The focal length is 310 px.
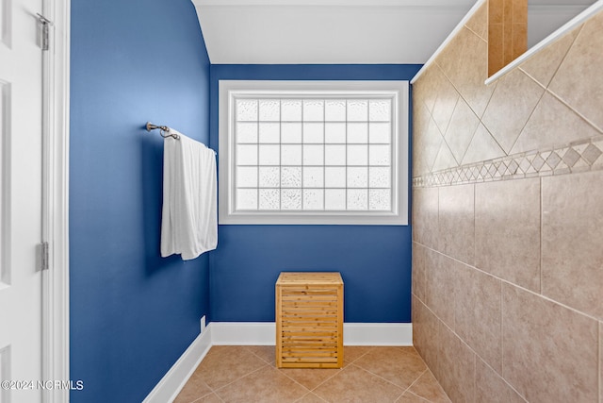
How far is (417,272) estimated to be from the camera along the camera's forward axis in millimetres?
2504

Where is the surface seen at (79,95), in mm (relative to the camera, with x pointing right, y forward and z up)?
(-824, 1160, 392)

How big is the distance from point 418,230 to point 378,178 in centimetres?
59

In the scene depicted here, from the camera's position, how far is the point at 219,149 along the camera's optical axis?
2.71m

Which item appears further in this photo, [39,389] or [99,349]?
[99,349]

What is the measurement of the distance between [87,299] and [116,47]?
1.07m

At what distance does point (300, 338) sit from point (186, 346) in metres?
0.80

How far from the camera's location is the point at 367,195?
2811 mm

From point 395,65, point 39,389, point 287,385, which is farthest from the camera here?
point 395,65

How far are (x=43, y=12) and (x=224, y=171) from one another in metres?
1.73

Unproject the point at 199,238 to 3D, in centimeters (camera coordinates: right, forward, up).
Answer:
(-65, 197, -23)

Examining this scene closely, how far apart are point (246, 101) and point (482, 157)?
200 centimetres

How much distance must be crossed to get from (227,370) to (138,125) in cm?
177

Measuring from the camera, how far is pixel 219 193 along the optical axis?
2699 mm

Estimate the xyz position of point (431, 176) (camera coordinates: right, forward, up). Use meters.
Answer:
(0.93, 2.23, 0.18)

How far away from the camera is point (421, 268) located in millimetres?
2414

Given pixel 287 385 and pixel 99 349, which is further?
pixel 287 385

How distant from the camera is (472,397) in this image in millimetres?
1623

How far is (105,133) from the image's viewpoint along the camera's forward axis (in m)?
1.30

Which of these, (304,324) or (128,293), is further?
(304,324)

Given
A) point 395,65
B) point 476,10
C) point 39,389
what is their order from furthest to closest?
point 395,65 → point 476,10 → point 39,389

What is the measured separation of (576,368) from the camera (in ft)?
3.25

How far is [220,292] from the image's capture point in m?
2.70
